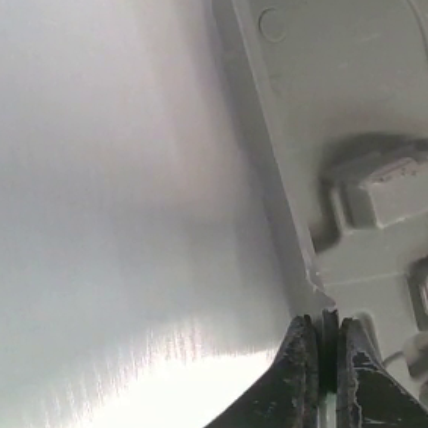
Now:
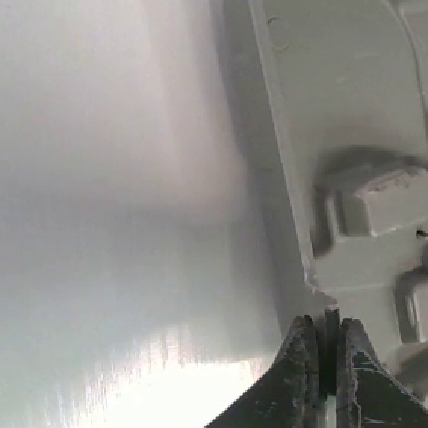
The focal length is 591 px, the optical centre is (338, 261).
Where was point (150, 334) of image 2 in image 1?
[160, 329]
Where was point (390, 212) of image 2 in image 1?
[397, 202]
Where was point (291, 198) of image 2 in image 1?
[287, 195]
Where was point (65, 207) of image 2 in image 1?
[66, 213]
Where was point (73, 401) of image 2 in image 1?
[86, 398]
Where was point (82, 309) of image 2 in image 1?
[89, 310]
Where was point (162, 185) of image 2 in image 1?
[162, 184]
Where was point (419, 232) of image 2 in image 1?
out of view
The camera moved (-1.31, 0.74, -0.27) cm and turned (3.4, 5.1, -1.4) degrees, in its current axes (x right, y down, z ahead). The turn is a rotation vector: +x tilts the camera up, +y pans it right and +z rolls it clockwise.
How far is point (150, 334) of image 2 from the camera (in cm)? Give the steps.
Same point in image 1: (160, 329)
Lens distortion: small
Without the rotation = (160, 329) rotated by (-3.4, -5.1, 1.4) degrees = (97, 362)
Disparity in x = 97 - 150 = -53 px
Pixels from centre = 97 - 338 = -241 px
Depth = (focal length * move right - pixels from centre * move ahead) / disparity = (591 * (-1.31) - (-241) * (-0.27)) / (-53) = (-774.21 - 65.07) / (-53) = -839.28 / (-53) = 15.8 cm
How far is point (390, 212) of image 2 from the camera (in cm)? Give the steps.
Same point in image 1: (397, 202)
Lens distortion: small
Without the rotation = (397, 202) rotated by (-3.4, -5.1, 1.4) degrees = (345, 238)
Disparity in x = 345 - 390 = -45 px
Pixels from centre = 345 - 338 = 7 px
Depth = (focal length * move right - pixels from centre * move ahead) / disparity = (591 * (-1.31) - 7 * (-0.27)) / (-45) = (-774.21 - (-1.89)) / (-45) = -772.32 / (-45) = 17.2 cm
